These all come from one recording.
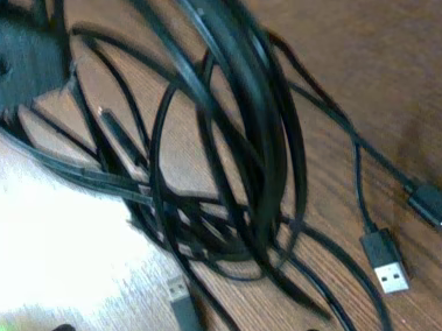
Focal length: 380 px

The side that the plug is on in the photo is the right.
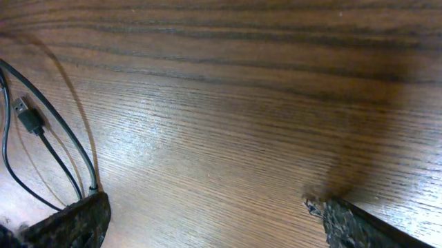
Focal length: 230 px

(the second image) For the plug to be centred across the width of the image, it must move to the right.
